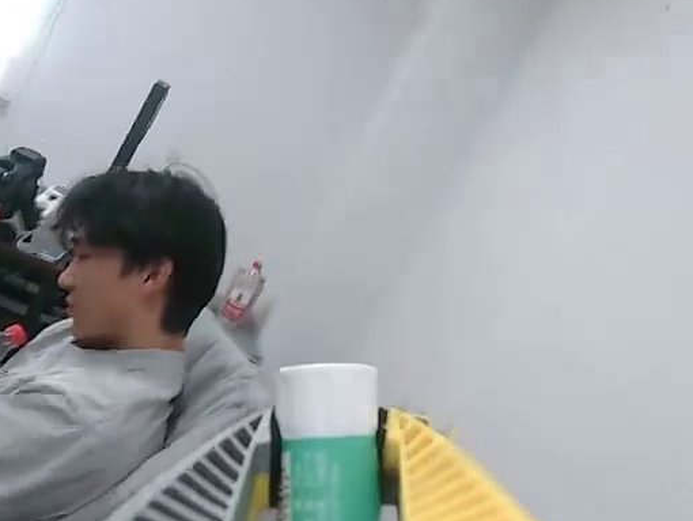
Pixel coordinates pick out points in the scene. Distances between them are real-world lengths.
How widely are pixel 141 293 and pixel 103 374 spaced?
104 millimetres

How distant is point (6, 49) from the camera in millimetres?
1881

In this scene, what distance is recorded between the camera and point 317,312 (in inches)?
70.72

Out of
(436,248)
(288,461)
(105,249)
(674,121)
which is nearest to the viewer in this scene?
(288,461)

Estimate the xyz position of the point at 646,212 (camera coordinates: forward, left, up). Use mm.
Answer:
(997, -476, 76)

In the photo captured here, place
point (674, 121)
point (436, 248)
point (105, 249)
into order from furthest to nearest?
1. point (436, 248)
2. point (674, 121)
3. point (105, 249)

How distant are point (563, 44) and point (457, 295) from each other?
2.213ft

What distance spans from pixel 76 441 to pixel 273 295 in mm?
1291

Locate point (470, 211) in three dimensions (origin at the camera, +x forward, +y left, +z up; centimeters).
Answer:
(143.4, -28.8, 11.3)

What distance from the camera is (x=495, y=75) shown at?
1.725 metres

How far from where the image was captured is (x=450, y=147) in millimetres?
1690

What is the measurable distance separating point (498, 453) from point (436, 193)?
790 mm

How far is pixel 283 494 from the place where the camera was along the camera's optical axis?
117 millimetres

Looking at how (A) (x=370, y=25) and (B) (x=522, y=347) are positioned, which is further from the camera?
(A) (x=370, y=25)

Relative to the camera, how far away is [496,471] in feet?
3.211

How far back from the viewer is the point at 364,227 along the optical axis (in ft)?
5.941

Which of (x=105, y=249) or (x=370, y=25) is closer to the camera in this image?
(x=105, y=249)

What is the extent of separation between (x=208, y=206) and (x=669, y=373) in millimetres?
631

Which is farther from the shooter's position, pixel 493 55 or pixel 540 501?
pixel 493 55

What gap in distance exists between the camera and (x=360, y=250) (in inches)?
69.93

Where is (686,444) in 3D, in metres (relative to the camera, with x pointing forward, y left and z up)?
(0.746, -0.402, -0.216)

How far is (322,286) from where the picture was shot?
6.005 ft

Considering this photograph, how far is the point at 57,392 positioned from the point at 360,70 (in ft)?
5.007
